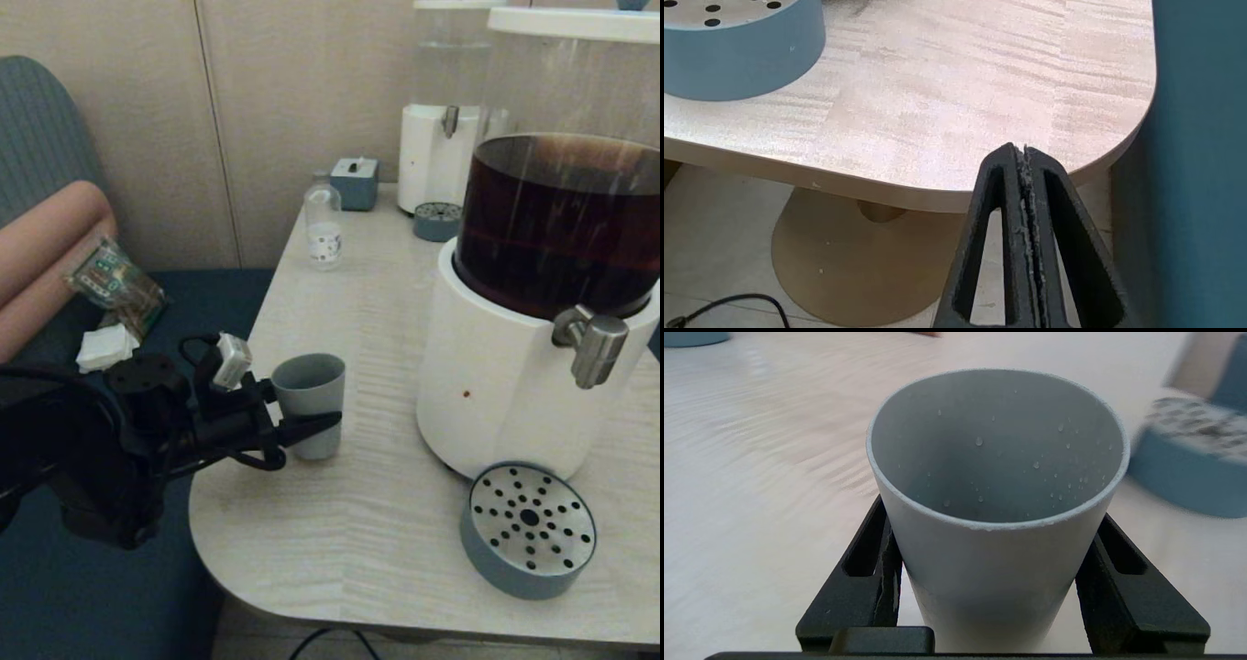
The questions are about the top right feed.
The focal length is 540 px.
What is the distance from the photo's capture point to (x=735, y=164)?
0.296 m

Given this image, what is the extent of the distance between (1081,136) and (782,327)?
0.798m

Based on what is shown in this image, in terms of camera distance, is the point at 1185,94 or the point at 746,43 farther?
the point at 1185,94

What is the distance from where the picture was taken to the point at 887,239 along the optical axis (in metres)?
1.076

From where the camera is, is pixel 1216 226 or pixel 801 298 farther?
pixel 801 298

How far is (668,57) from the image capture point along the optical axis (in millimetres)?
284

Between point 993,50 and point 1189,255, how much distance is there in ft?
1.349

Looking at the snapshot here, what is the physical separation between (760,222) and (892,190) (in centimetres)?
88.0

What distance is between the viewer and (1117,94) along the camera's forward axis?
0.348 metres

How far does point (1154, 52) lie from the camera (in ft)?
1.254

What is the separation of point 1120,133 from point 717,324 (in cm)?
86.7

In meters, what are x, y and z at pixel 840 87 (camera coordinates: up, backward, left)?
(0.047, -0.331, 0.071)

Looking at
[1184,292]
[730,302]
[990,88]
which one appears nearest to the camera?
[990,88]

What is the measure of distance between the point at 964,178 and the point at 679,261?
0.919 metres

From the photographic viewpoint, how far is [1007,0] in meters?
0.411

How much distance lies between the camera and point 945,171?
0.292 metres

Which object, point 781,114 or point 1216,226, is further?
point 1216,226

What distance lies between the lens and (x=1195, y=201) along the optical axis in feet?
2.218

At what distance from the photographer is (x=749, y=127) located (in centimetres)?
30.4

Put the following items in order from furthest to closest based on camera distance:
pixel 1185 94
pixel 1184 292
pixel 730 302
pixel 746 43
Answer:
pixel 730 302 → pixel 1185 94 → pixel 1184 292 → pixel 746 43

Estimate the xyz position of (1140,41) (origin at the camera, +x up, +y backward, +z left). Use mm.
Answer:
(90, -390, -136)

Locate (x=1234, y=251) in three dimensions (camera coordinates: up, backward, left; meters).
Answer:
(-0.107, -0.628, -0.338)

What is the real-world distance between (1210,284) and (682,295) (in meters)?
0.885
